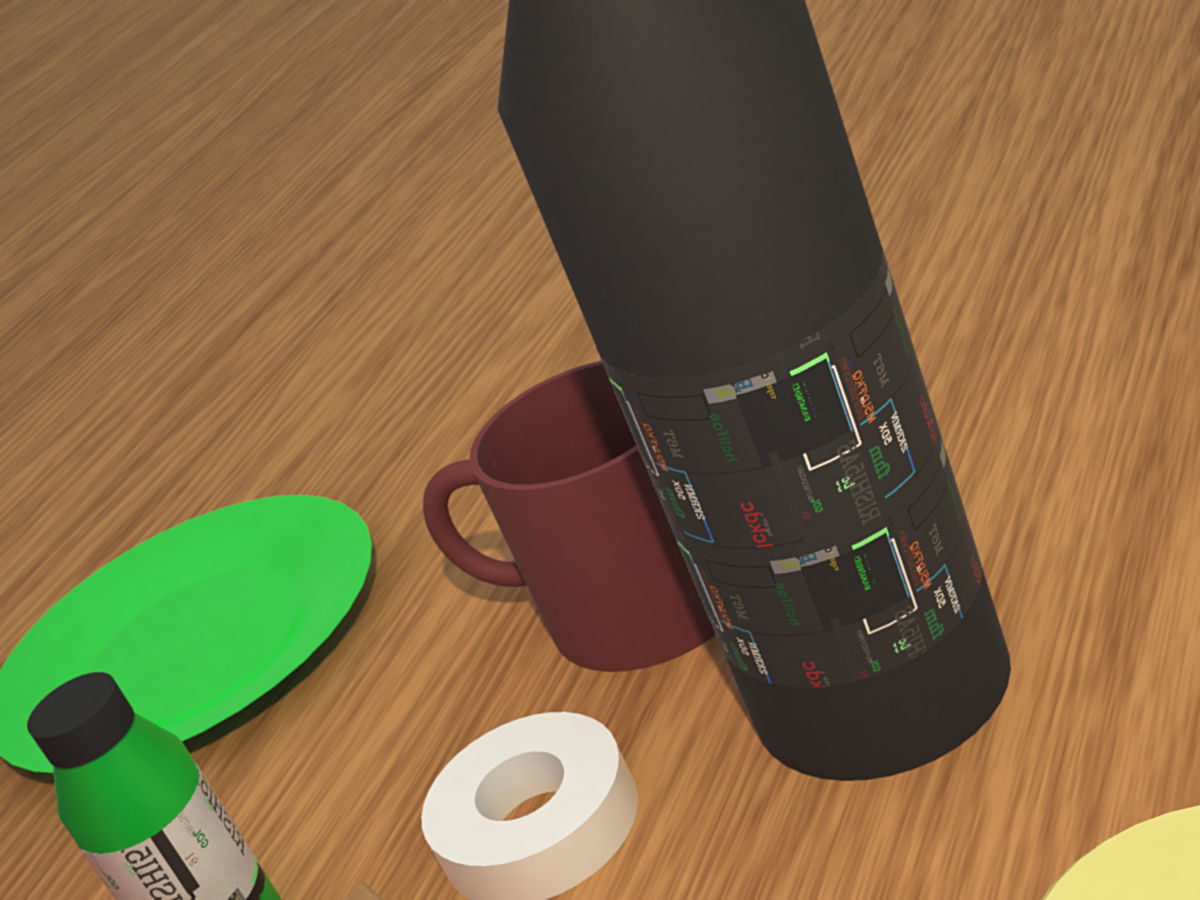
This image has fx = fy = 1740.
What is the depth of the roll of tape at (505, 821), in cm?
56.1
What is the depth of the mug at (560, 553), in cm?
65.2
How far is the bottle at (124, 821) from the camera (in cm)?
52.3
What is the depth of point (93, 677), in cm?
55.6
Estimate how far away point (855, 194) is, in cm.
47.8
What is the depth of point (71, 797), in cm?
54.6
